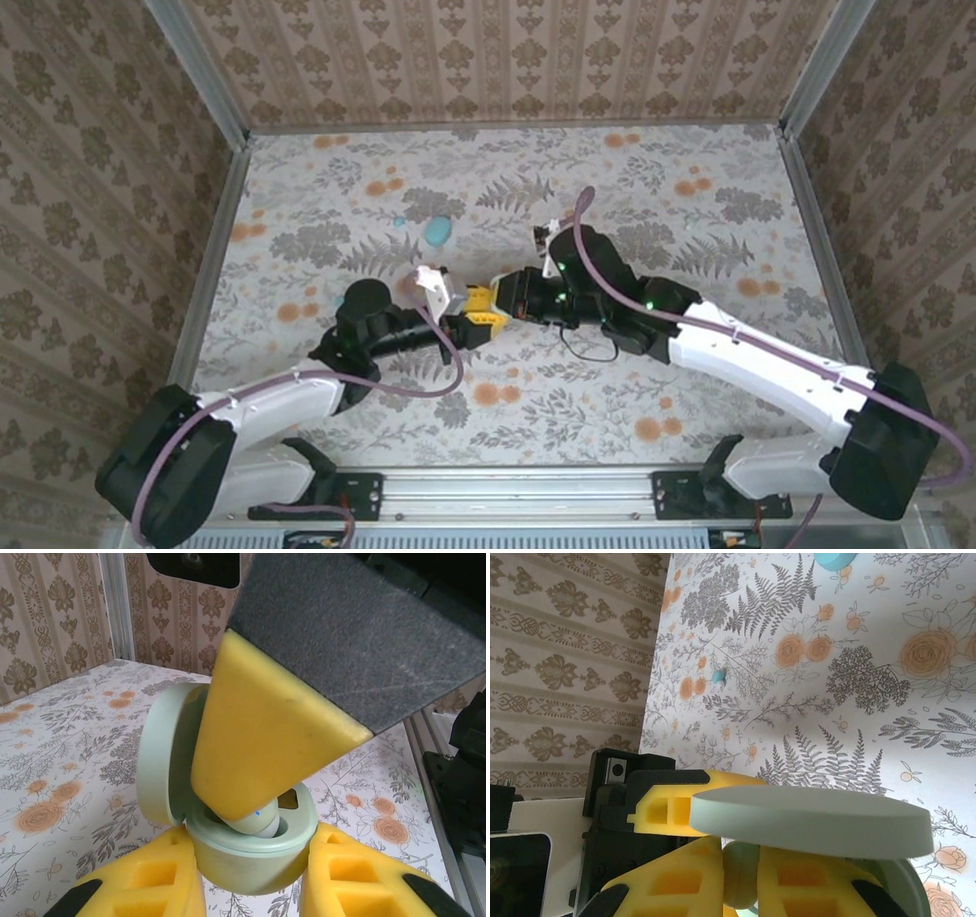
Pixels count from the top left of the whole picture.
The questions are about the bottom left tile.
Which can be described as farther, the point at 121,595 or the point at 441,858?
the point at 121,595

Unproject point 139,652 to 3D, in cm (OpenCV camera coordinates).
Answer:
(-29.9, -23.3, 83.0)

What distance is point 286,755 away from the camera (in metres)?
0.055

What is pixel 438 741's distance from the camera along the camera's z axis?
53.3 centimetres

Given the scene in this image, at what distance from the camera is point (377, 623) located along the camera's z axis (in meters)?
0.048

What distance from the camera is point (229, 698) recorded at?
0.056 metres

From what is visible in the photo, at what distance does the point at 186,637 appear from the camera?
758mm

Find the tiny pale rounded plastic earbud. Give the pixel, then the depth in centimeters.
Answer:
[255, 820], 7.3 centimeters

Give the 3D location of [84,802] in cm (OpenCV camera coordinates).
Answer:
(-19.2, 7.9, 34.8)

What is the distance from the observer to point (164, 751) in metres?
0.068

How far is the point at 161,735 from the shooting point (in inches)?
2.70

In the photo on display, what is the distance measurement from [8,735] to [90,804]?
0.734 ft

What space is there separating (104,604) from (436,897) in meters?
0.870

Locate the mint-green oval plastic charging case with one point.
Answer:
(250, 861)

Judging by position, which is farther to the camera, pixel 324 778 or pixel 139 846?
pixel 324 778

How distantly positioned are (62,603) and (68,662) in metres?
0.126

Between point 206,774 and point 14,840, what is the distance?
33.8 cm

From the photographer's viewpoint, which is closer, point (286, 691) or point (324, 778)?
point (286, 691)

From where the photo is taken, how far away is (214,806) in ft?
0.227
